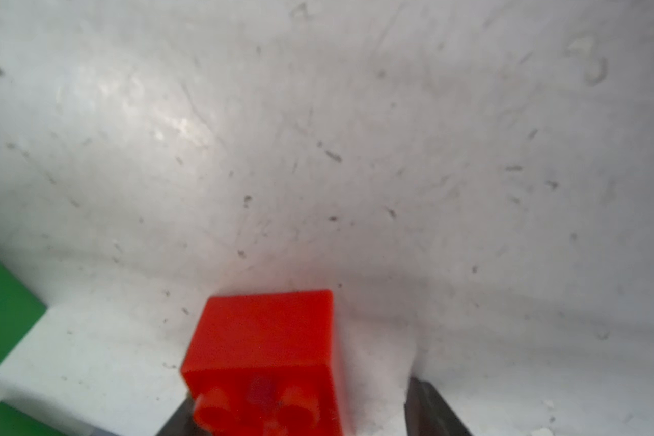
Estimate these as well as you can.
(1) Distance of the red brick near (264, 379) from the gripper fingertips, in centimetres? Number only.
Solution: 3.4
